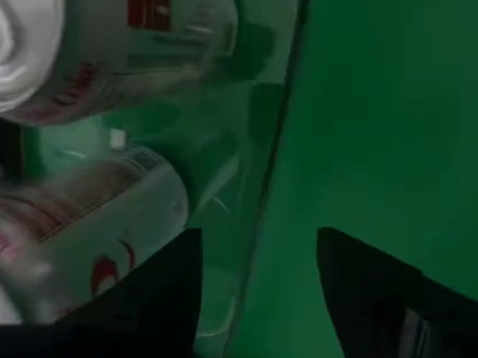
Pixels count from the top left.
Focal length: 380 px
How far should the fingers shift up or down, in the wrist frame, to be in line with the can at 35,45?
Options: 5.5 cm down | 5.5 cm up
5.5 cm up
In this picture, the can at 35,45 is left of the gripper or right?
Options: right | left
left
